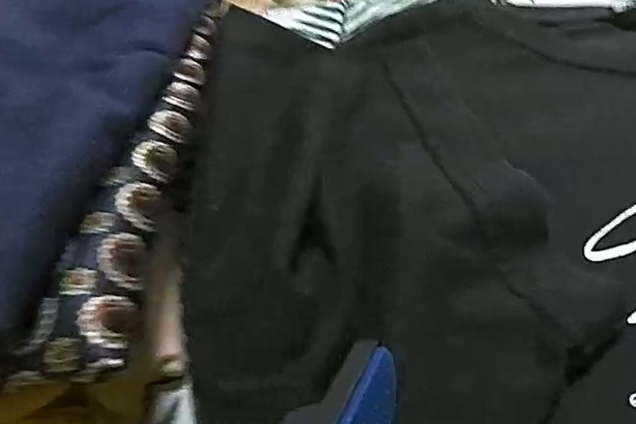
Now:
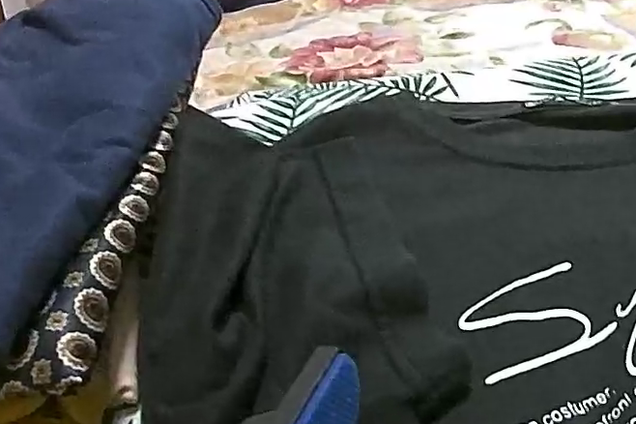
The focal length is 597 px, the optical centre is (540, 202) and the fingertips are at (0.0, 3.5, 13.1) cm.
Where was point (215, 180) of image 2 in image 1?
[270, 88]
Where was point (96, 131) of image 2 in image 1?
[119, 34]
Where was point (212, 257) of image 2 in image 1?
[273, 183]
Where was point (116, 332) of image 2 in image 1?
[153, 287]
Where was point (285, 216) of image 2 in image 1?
[354, 132]
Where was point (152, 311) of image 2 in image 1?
[199, 255]
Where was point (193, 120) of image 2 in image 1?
[236, 22]
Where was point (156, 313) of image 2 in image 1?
[204, 257]
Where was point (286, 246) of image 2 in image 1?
[361, 168]
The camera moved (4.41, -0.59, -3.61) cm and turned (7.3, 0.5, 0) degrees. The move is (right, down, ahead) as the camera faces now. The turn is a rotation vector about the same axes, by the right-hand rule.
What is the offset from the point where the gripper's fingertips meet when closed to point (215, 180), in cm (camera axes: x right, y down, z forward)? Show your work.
Match in image 1: (270, 88)
Lens distortion: too large to triangulate
Depth ≈ 23.5 cm
Right of the camera ≈ -14.3 cm
Down from the camera ≈ -1.0 cm
From the fingertips = (right, down, depth) - fingertips = (-14.3, -1.0, 23.5) - (0.0, 3.5, 13.1) = (-14.3, -4.5, 10.4) cm
Between the fingers? no
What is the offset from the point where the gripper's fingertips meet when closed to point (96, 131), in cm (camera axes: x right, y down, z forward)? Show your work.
Match in image 1: (119, 34)
Lens distortion: too large to triangulate
Depth ≈ 20.0 cm
Right of the camera ≈ -18.8 cm
Down from the camera ≈ -3.0 cm
From the fingertips = (right, down, depth) - fingertips = (-18.8, -3.0, 20.0) - (0.0, 3.5, 13.1) = (-18.8, -6.5, 6.9) cm
Between the fingers? no
